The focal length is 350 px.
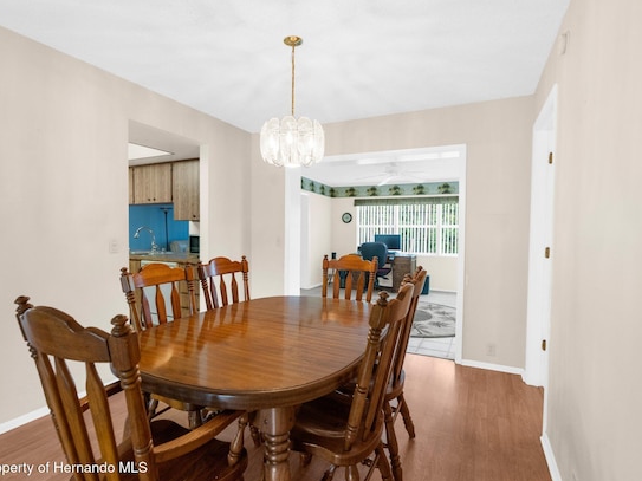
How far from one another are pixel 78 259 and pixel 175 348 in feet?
5.24

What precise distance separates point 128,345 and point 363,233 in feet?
25.7

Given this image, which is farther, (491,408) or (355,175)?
(355,175)

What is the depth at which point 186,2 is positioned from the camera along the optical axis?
188cm

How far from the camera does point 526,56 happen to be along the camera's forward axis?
2.46 m

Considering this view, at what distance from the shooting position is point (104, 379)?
2.70 metres

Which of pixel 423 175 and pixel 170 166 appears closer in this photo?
pixel 170 166

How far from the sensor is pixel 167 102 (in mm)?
3218

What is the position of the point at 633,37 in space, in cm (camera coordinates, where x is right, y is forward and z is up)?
(94, 110, 62)

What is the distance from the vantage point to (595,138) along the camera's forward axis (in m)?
1.43

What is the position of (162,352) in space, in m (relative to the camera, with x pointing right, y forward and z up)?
(-0.64, 1.40, -0.45)

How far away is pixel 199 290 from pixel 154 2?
8.89 ft

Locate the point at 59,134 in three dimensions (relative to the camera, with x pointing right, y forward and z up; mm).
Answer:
(-1814, 2393, 738)

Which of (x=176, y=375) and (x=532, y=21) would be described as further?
(x=532, y=21)

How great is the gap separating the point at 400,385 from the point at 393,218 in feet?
21.9

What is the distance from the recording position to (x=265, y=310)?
2.16m

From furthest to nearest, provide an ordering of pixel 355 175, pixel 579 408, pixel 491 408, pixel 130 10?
pixel 355 175 → pixel 491 408 → pixel 130 10 → pixel 579 408

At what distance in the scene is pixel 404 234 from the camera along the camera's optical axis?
8153 millimetres

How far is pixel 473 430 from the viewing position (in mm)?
2236

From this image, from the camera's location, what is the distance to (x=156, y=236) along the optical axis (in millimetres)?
5419

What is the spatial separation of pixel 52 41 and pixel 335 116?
2.42 m

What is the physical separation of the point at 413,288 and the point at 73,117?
2.61 meters

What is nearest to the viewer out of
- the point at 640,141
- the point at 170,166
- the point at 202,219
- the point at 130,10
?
the point at 640,141
